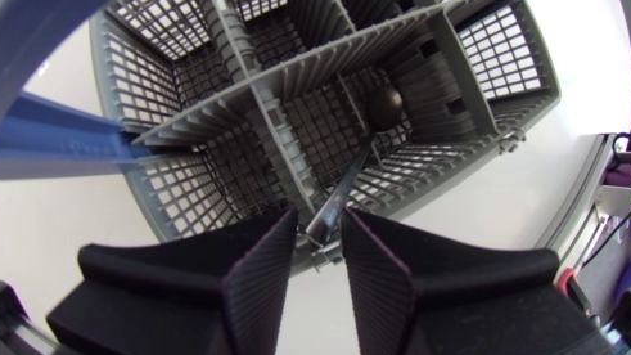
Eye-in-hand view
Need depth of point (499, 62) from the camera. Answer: I'd estimate 16.0 cm.
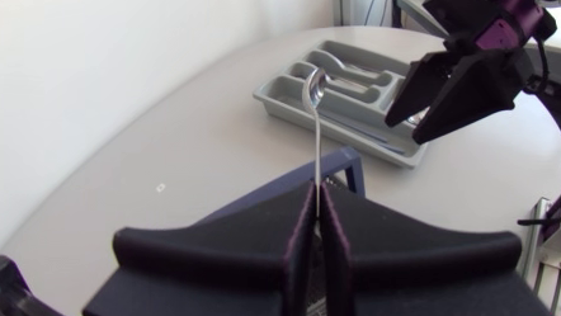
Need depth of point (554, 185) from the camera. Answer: I'd estimate 35.3 cm.
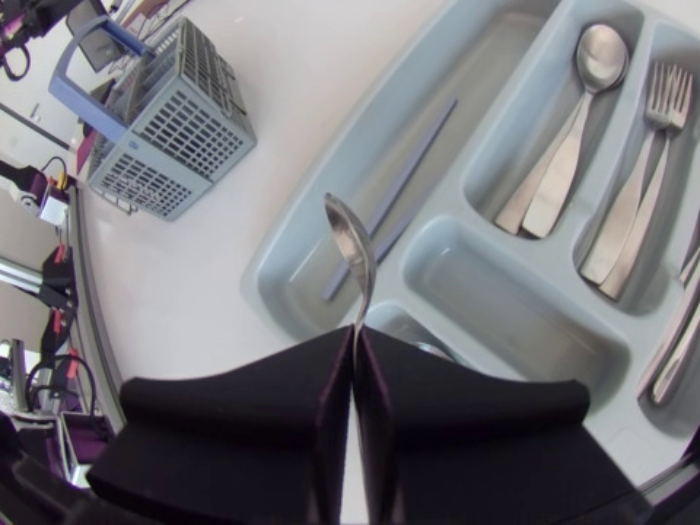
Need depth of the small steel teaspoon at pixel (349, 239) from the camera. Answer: I'd estimate 12.2 cm.
